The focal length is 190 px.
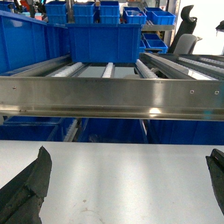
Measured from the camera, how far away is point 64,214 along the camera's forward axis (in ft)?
1.079

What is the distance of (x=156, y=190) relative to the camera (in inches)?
14.96

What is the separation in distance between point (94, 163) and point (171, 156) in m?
0.193

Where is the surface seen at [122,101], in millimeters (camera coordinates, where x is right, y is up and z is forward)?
(24, 25, 446)

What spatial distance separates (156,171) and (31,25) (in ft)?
2.142

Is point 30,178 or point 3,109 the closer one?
point 30,178

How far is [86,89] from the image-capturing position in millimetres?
435

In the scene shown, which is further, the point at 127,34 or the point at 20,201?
the point at 127,34

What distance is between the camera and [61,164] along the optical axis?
440mm

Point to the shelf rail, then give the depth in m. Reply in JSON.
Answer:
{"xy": [109, 98], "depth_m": 0.443}

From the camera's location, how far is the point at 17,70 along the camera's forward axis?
0.535 metres

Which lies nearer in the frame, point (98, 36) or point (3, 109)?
point (3, 109)

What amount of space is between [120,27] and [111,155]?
0.611m

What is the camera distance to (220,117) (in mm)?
454

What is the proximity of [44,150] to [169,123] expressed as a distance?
0.731 meters

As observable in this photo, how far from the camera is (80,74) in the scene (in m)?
0.823

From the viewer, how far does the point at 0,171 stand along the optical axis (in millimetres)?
421

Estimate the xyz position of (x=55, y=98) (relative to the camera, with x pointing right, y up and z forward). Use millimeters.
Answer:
(-133, 33, 446)
